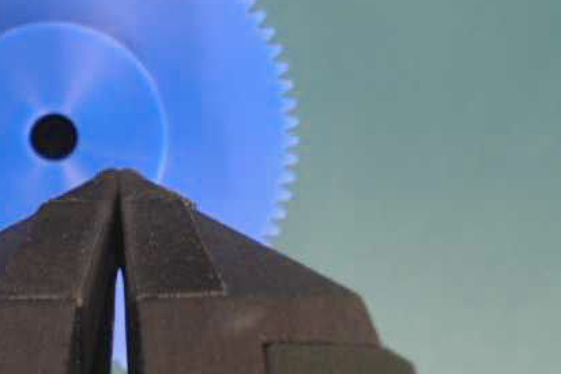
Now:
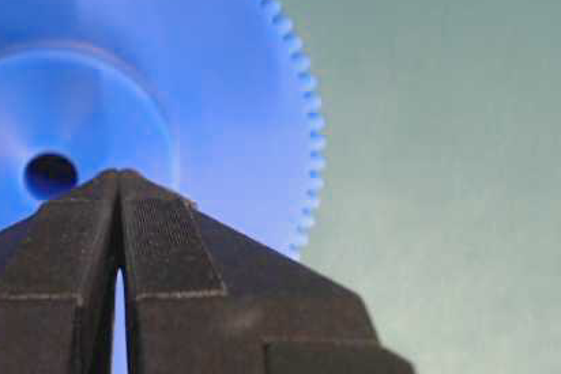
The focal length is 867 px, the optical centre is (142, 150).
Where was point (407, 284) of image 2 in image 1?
[404, 230]
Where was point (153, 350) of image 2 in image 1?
on the gripper
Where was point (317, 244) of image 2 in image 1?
[315, 185]
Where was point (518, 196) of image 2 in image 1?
[503, 140]
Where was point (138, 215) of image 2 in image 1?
on the gripper
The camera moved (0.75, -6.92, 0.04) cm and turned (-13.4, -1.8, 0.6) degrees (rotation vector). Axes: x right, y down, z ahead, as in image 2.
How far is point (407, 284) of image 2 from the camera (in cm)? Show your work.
Match in image 1: (404, 230)
Lens distortion: small
Corrected for the turn = (404, 230) rotated by (13.4, 1.8, -0.6) degrees = (436, 23)
Disparity in y = 23 - 284 = -261 px
Pixels from centre = 23 - 150 = -127 px
Depth = (focal length · move down - pixels from centre · move ahead) / disparity = (867 · (-6.92) - (-127) · 0.04) / (-261) = (-5999.64 - (-5.08)) / (-261) = -5994.56 / (-261) = 23.0 cm
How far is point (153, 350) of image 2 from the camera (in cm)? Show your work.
Match in image 1: it moves with the camera, so can't triangulate
Depth by eye ≈ 9.3 cm
